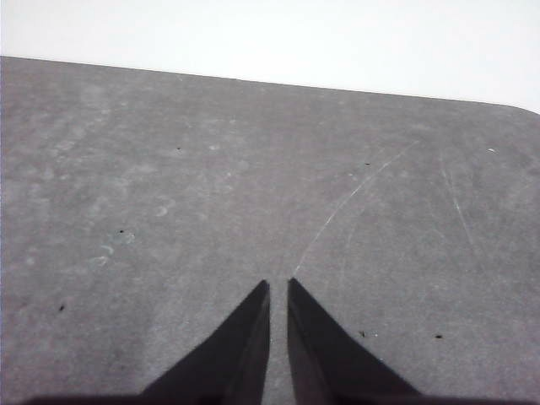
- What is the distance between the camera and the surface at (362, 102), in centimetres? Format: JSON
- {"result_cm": 64.9}
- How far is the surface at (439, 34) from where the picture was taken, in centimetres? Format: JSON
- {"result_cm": 63.2}
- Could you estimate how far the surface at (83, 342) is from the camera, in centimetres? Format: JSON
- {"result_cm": 22.8}
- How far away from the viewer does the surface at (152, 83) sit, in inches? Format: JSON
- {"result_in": 24.2}
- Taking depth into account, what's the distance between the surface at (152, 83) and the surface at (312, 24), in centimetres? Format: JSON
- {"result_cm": 27.7}
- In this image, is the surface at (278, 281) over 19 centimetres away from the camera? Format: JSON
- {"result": true}
